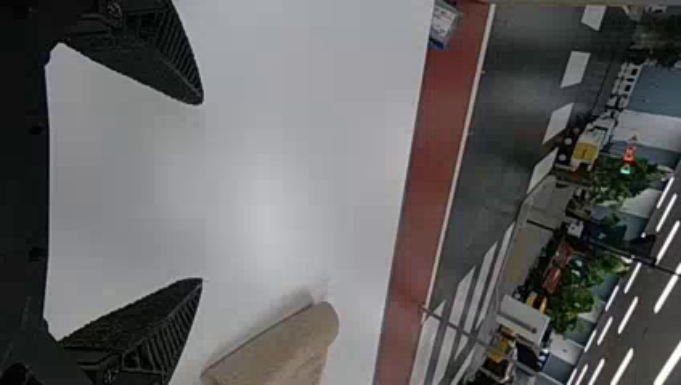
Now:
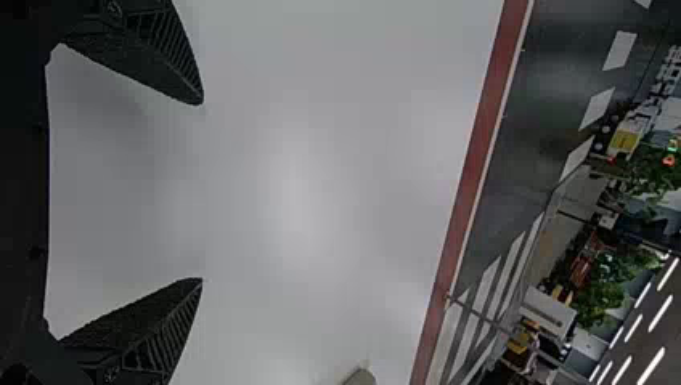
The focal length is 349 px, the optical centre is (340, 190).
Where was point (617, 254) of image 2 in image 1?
[586, 259]
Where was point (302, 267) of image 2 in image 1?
[244, 300]
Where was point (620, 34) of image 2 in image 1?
[575, 54]
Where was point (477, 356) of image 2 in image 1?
[457, 368]
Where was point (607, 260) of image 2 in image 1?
[577, 266]
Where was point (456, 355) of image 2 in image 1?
[436, 367]
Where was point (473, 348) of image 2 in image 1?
[451, 361]
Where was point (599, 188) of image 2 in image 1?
[566, 197]
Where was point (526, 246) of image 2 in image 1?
[499, 256]
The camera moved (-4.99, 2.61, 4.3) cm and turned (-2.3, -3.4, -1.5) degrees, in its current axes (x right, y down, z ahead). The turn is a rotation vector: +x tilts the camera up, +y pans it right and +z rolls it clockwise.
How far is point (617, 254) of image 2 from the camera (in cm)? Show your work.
Match in image 1: (586, 259)
Lens distortion: small
Without the rotation = (586, 259) rotated by (2.3, 3.4, 1.5) degrees = (614, 254)
Parallax in x = 614 − 617 = -3 px, too small to triangulate
Estimated depth ≈ 987.0 cm
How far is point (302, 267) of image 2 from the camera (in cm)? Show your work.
Match in image 1: (244, 300)
Lens distortion: small
Without the rotation = (244, 300) rotated by (2.3, 3.4, 1.5) degrees = (264, 281)
Parallax in x = 264 − 302 = -38 px
Pixels from centre = 264 − 340 = -76 px
Depth = (focal length × move right − pixels from centre × move ahead) ÷ parallax = (349 × (-4.99) − (-76) × 4.3) ÷ (-38) = (-1741.51 − (-326.8)) ÷ (-38) = -1414.71 ÷ (-38) = 37.2 cm
